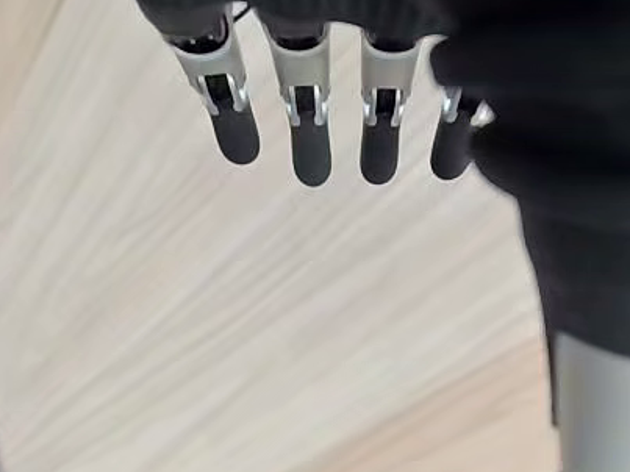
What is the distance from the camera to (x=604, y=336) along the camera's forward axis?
5.7 cm

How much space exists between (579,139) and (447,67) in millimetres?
17

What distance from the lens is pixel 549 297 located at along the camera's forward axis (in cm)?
6.2

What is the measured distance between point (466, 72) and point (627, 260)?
27 millimetres

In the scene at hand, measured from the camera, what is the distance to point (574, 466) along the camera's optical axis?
0.068 metres

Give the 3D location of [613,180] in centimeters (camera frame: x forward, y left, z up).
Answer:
(4.9, -3.0, 0.5)

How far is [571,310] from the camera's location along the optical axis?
0.060 m

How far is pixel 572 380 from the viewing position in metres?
0.064

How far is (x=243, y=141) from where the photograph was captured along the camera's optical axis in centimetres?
17.4

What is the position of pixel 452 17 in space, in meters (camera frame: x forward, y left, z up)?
(0.057, -0.016, 0.025)

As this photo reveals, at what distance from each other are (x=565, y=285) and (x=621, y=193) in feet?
0.046

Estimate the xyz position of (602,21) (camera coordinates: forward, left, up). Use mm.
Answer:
(44, -25, 19)

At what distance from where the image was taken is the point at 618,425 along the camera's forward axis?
0.198ft

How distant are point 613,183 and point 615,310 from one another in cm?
1.6

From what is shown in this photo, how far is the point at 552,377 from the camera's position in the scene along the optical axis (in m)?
0.069

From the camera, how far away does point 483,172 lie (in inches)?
2.47
